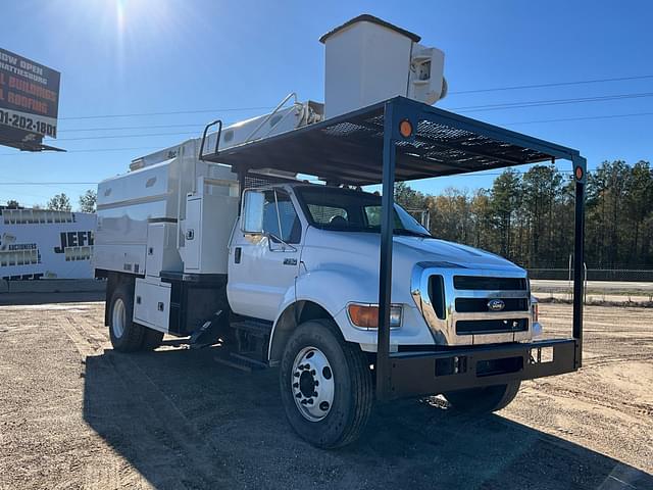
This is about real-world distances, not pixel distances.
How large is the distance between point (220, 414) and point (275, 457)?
134cm

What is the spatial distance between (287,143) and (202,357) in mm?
4298

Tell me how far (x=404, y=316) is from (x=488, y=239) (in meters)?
70.7

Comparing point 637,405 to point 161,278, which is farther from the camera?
point 161,278

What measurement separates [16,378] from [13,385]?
396 millimetres

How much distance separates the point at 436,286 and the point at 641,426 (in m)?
3.01

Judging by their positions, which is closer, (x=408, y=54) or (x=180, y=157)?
(x=408, y=54)

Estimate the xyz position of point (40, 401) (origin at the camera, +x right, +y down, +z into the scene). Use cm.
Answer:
(-312, 171, 596)

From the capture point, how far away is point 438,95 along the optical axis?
6793 mm

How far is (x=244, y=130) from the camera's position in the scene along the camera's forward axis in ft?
26.3

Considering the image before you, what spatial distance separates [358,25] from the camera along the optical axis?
5.98m

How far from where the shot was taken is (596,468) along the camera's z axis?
4465 millimetres

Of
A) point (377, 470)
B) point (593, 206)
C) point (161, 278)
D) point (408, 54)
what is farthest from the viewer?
point (593, 206)

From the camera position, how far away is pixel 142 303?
326 inches

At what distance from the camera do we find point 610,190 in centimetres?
6781

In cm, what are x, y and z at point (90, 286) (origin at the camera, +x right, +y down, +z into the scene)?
(-1003, 175, 2322)

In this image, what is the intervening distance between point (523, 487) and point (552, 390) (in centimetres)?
337

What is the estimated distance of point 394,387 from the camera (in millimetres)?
4016

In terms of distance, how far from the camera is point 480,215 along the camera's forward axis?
73312 mm

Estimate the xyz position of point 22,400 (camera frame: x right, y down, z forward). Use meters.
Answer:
(-3.31, 1.70, 5.97)

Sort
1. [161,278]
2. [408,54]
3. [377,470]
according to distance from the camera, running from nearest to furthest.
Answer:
[377,470]
[408,54]
[161,278]

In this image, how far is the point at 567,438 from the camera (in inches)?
205

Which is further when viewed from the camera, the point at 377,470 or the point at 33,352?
the point at 33,352
